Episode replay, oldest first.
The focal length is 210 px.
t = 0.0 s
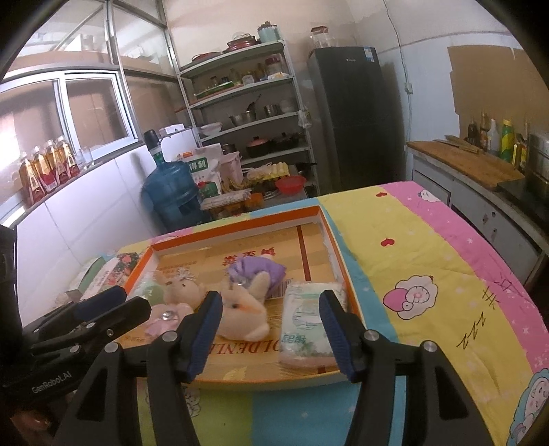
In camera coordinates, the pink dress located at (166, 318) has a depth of 0.183 meters.
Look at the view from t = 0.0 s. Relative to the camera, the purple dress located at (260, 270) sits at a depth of 0.204 meters.
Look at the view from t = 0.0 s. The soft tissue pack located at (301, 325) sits 0.155 meters from the camera.
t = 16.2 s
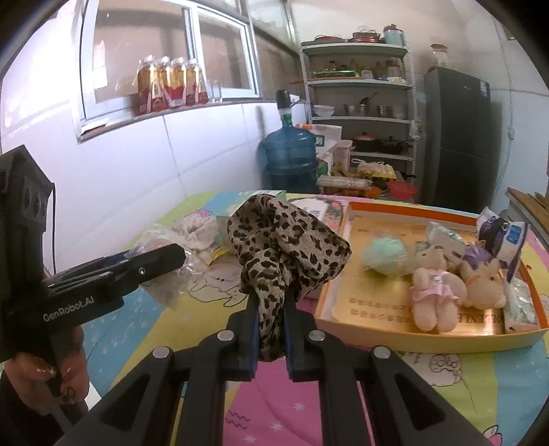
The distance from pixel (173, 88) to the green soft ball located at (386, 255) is 0.660 meters.
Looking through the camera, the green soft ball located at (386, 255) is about 0.196 meters away.
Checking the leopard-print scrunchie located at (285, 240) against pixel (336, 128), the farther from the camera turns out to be pixel (336, 128).
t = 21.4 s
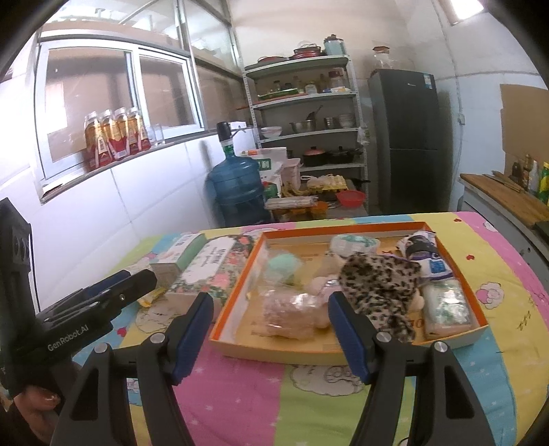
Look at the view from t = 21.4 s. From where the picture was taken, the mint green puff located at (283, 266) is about 0.265 meters away.
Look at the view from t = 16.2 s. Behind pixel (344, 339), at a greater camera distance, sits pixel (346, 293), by 0.050 meters.
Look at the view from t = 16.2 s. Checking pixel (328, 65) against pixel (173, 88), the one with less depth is pixel (173, 88).
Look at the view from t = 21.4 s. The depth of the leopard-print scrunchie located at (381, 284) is 0.171 meters.
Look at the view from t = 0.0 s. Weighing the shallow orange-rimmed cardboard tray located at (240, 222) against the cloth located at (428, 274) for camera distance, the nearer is the cloth.
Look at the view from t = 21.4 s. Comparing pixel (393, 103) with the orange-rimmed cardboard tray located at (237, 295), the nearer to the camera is the orange-rimmed cardboard tray located at (237, 295).
